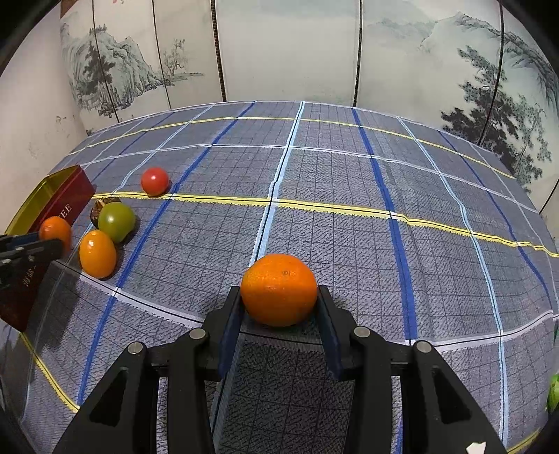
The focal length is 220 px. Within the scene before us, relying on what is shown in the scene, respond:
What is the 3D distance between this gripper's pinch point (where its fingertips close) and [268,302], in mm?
31

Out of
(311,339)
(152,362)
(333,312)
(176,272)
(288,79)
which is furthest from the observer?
(288,79)

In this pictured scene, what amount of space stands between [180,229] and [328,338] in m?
0.144

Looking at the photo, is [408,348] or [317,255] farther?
[317,255]

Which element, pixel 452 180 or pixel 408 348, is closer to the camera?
pixel 408 348

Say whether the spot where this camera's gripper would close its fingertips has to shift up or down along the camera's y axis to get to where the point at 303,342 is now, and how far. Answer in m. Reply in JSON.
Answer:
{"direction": "down", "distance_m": 0.022}

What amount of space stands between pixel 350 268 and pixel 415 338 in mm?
66

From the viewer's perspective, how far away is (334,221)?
0.166 m

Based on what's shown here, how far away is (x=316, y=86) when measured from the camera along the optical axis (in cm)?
61.0

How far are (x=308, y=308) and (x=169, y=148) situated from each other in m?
0.300

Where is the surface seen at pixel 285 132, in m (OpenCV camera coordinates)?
(0.011, -0.147, 0.278)

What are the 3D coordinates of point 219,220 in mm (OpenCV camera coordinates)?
(-48, -14, 172)

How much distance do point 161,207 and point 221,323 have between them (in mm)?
151

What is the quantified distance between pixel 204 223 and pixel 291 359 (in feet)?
0.404

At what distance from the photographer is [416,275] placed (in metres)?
0.130

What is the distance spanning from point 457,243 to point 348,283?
12.2cm

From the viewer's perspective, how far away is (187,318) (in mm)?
119

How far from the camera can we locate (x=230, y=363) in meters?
0.074

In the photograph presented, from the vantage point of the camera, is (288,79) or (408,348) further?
(288,79)

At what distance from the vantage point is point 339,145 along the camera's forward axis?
25.1 cm

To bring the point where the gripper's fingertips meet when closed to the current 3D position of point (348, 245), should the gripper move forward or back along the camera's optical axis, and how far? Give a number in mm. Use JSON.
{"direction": "forward", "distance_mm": 21}

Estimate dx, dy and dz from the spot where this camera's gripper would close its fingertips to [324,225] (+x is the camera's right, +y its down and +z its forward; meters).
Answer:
(0.035, -0.045, 0.034)

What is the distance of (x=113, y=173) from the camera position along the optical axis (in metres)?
0.250

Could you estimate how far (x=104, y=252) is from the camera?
0.124 meters

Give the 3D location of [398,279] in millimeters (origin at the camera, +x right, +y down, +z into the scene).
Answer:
(84, 29, 129)

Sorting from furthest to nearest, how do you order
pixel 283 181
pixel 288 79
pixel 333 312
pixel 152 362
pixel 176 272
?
1. pixel 288 79
2. pixel 283 181
3. pixel 176 272
4. pixel 333 312
5. pixel 152 362

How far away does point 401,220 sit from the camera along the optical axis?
0.537ft
